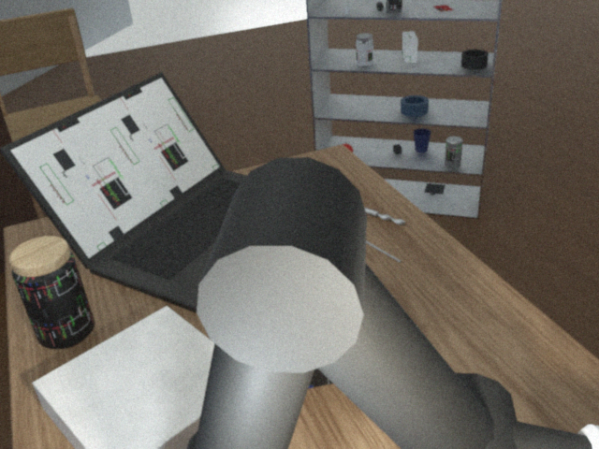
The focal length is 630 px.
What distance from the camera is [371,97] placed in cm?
275.6

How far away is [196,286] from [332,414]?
273 mm

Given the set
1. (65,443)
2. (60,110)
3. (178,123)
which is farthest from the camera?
(60,110)

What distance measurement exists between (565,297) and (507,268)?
0.780 feet

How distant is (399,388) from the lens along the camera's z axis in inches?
12.47

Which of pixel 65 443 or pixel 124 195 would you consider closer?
pixel 65 443

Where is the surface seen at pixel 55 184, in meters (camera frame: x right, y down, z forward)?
(-0.342, -0.056, 0.883)

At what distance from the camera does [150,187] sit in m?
0.989

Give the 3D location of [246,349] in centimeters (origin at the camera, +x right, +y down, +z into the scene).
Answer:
(-2.3, 5.5, 27.6)

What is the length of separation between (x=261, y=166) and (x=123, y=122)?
2.421 feet

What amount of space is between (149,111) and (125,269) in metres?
0.294

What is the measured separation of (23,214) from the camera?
2.460 meters

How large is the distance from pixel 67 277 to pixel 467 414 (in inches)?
20.28

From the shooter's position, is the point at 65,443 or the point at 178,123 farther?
the point at 178,123

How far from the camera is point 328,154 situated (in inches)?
45.56

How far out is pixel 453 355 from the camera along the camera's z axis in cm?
70.7

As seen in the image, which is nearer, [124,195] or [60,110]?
[124,195]

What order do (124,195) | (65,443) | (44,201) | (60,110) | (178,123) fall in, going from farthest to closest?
1. (60,110)
2. (178,123)
3. (124,195)
4. (44,201)
5. (65,443)

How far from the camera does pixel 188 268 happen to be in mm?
863

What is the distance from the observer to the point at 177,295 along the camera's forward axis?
0.815m

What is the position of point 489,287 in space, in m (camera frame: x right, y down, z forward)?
(0.244, 0.081, 0.804)

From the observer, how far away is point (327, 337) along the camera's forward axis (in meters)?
0.267

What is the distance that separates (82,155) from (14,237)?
0.186 metres
